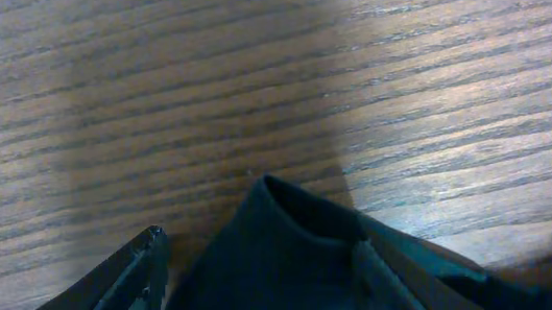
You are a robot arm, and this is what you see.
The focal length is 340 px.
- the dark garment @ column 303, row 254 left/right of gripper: right
